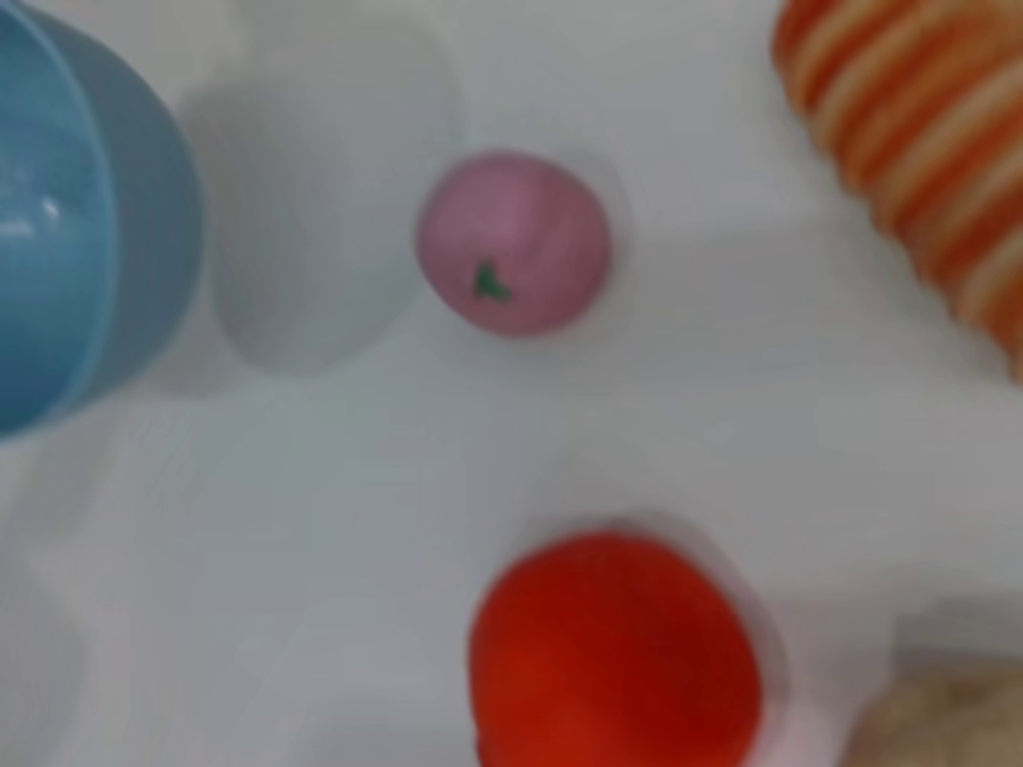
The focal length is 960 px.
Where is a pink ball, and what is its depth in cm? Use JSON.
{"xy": [513, 230], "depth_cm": 30.4}
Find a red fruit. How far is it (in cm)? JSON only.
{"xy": [613, 655], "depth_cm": 24.8}
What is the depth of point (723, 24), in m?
0.326
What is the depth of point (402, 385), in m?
0.377
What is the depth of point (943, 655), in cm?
25.5
